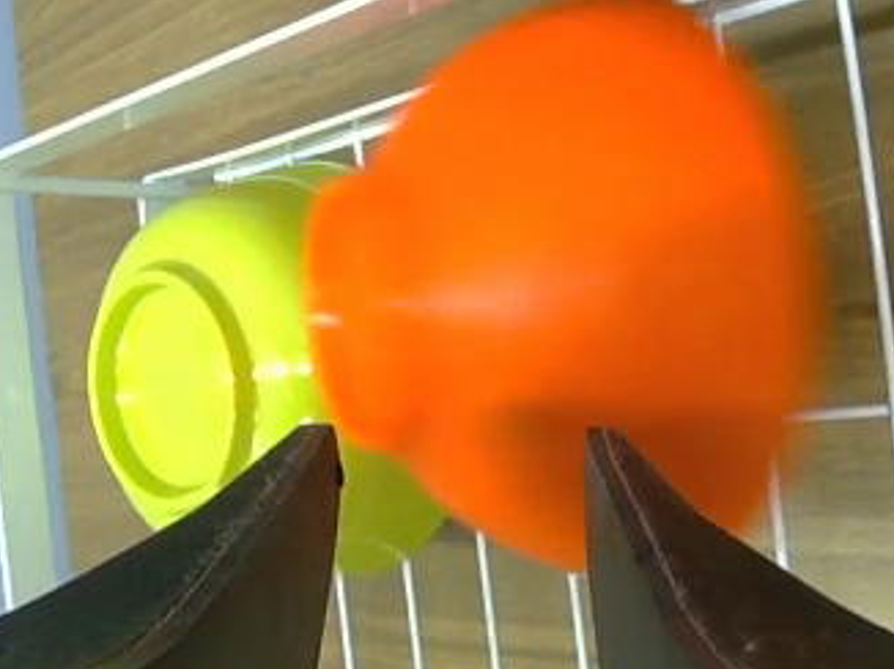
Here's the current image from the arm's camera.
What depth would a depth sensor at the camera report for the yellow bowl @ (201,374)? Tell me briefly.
24.6 centimeters or so.
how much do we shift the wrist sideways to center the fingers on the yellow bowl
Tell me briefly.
6.3 centimeters to the left or so.
